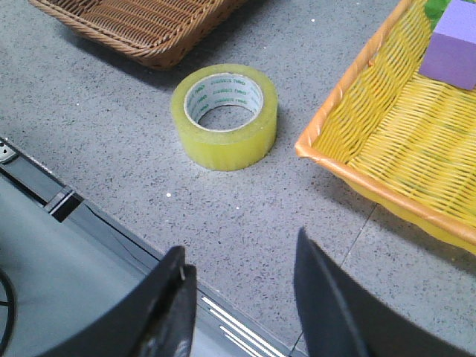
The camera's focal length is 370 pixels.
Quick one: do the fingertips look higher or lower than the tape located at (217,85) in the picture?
Lower.
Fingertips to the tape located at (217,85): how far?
0.320m.
